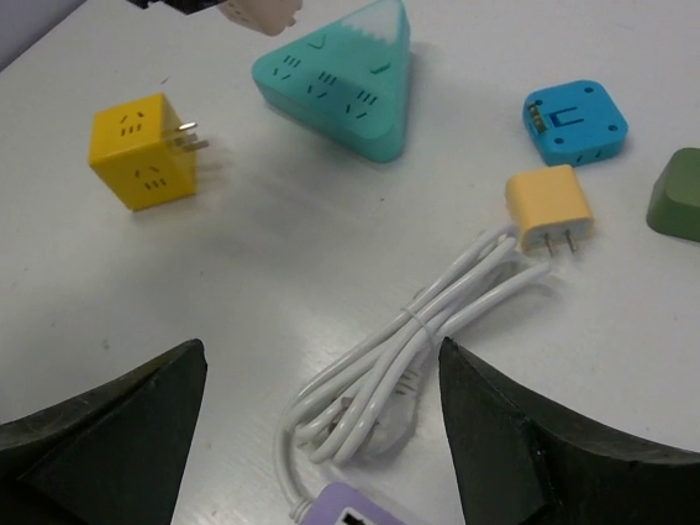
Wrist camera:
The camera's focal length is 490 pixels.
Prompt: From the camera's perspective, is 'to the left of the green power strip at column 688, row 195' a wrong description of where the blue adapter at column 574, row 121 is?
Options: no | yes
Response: no

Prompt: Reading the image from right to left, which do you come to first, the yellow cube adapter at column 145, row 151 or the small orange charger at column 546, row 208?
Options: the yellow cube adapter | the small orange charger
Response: the small orange charger

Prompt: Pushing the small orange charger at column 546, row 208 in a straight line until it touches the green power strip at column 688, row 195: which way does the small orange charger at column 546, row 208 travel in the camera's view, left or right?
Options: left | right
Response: right

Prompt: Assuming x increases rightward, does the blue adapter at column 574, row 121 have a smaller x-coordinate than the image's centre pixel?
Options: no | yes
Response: no

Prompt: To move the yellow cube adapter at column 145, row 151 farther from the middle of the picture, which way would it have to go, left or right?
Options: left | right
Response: left

